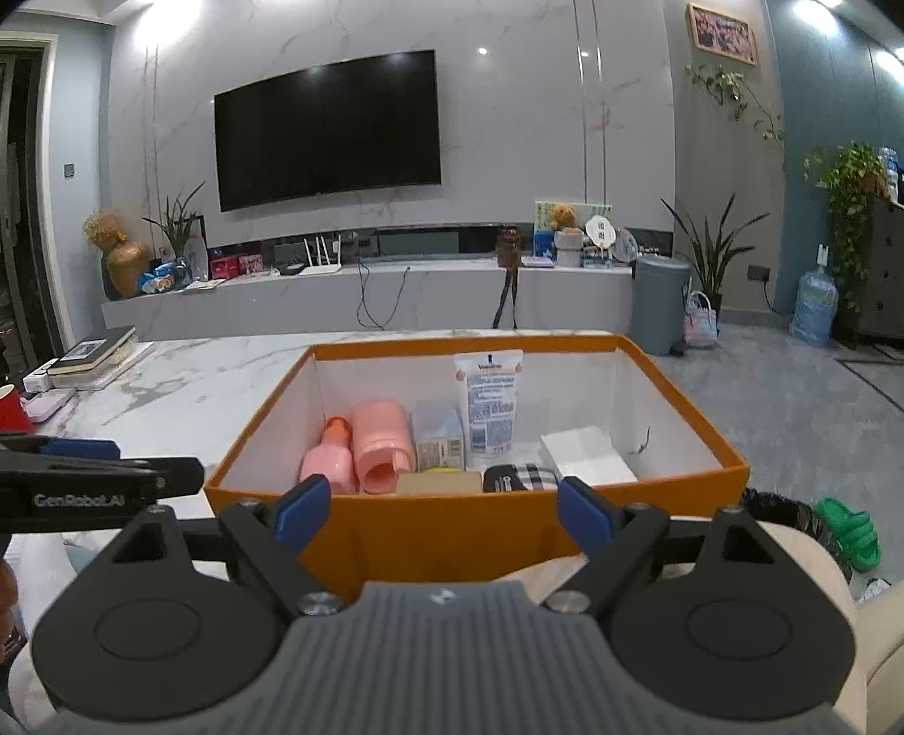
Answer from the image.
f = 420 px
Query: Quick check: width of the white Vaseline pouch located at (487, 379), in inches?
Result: I'd estimate 1.9 in.
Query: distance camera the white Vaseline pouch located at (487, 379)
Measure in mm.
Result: I'd estimate 350 mm.
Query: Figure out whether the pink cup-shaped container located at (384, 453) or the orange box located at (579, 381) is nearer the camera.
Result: The pink cup-shaped container is nearer the lens.
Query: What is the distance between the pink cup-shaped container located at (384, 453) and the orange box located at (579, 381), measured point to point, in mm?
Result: Roughly 193 mm.
